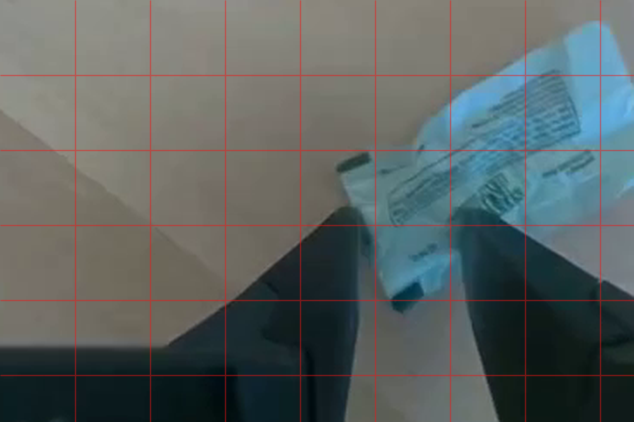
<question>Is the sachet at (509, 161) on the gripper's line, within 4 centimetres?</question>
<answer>yep</answer>
